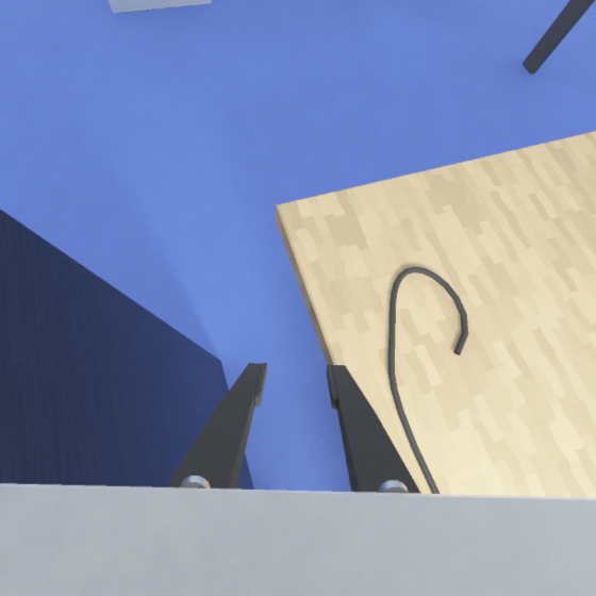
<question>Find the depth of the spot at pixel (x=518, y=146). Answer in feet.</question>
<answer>Maybe 5.2 feet.</answer>
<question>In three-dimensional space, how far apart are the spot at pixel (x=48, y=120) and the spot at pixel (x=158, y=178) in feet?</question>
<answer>approx 2.0 feet</answer>
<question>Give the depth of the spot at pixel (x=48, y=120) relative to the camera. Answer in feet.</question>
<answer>It's about 4.5 feet away.</answer>
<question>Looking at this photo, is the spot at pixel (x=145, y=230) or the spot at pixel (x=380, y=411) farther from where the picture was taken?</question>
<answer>The spot at pixel (x=145, y=230) is the more distant one.</answer>
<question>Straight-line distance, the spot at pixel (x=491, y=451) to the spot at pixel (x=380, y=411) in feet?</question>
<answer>Roughly 0.3 feet.</answer>
